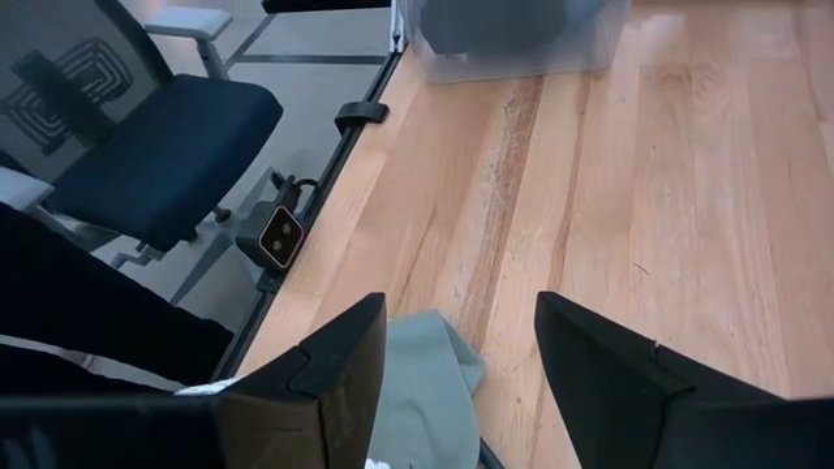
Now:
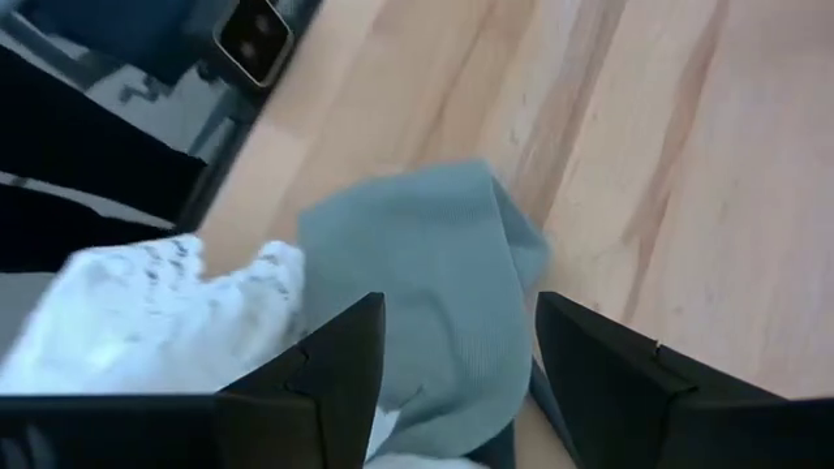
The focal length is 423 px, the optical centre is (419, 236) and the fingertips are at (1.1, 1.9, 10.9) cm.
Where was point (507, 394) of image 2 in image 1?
[467, 462]
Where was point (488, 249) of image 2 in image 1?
[445, 368]
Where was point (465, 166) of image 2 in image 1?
[427, 313]
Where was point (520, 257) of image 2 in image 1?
[467, 372]
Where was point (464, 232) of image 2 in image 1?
[430, 358]
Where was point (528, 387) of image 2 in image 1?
[478, 458]
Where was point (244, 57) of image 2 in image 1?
[274, 250]
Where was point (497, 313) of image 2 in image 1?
[455, 409]
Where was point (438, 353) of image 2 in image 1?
[420, 439]
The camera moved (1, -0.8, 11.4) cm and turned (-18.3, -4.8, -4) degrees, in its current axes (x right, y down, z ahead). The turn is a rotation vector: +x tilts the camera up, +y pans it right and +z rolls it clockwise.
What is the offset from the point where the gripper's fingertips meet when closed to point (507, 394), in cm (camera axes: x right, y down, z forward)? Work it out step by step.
Match in image 1: (467, 462)
Lens distortion: small
Corrected for the turn = (467, 462) rotated by (18.3, 4.8, 4) degrees = (486, 314)
Shift in y = 314 - 394 = -80 px
Pixels from centre = 314 - 236 = 78 px
Depth = (focal length * move down - pixels from centre * move ahead) / shift = (423 * (-0.8) - 78 * 11.4) / (-80) = (-338.4 - 889.2) / (-80) = -1227.6 / (-80) = 15.3 cm
Right of the camera = (x - centre x) * depth / focal length = (507 - 419) * 15.3 / 423 = 3.2 cm
Down from the camera = (y - centre y) * depth / focal length = (394 - 236) * 15.3 / 423 = 5.7 cm
Offset = (right, down, depth) - fingertips = (3.2, 5.7, 15.3) - (1.1, 1.9, 10.9) = (2.1, 3.8, 4.4) cm
If I closed now, would that point be between the fingertips? no
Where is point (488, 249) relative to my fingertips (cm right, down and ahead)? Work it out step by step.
Match in image 1: (445, 368)
Lens distortion: small, but there's too little parallax to triangulate reliably
Depth ≈ 18.0 cm
Right of the camera = (x - centre x) * depth / focal length = (488 - 419) * 18.0 / 423 = 2.9 cm
Down from the camera = (y - centre y) * depth / focal length = (249 - 236) * 18.0 / 423 = 0.6 cm
Offset = (right, down, depth) - fingertips = (2.9, 0.6, 18.0) - (1.1, 1.9, 10.9) = (1.8, -1.3, 7.1) cm
If I closed now, would that point be between the fingertips? no
